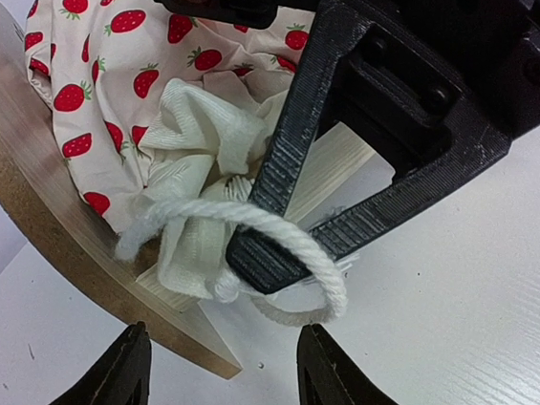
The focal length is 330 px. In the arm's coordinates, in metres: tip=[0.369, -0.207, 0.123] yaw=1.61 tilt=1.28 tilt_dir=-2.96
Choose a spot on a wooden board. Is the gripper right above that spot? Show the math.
Wooden board: at (1, 118)
Spot straight below the gripper: (309, 386)
Offset right in the picture: about -0.035 m
Offset up in the picture: about 0.038 m
Picture right, in the arm's axes = (cos(yaw), sin(yaw)) = (cos(1.61), sin(1.61)) = (-0.039, 0.999)
Picture up, in the arm's axes = (-sin(yaw), cos(yaw)) = (-0.999, -0.039)
Move = offset right * picture right + offset up * picture up = -0.035 * (-0.039, 0.999) + 0.038 * (-0.999, -0.039) = (-0.037, -0.036) m
Goal = tip + move = (0.369, -0.207) + (-0.037, -0.036) = (0.332, -0.243) m
Distance to move = sqrt((-0.037)^2 + (-0.036)^2) = 0.052 m
Lined up (within 0.02 m)? 0.052 >= 0.02, so no
